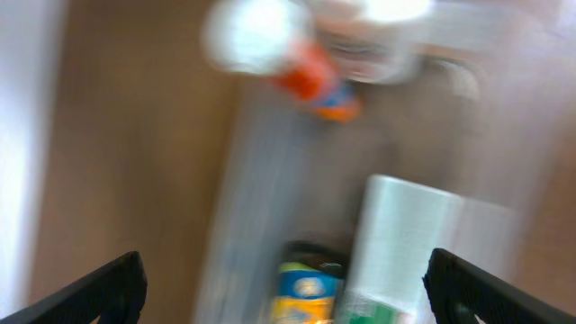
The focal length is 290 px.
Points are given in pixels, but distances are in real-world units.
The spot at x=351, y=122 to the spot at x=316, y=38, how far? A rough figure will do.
The real-world distance between the spot at x=351, y=122 and the spot at x=316, y=38 is approximately 79mm.
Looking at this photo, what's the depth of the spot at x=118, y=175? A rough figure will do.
In camera coordinates, the spot at x=118, y=175 has a depth of 340mm.
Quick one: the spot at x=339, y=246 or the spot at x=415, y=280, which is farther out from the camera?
Between the spot at x=415, y=280 and the spot at x=339, y=246, the object deeper in the scene is the spot at x=339, y=246.
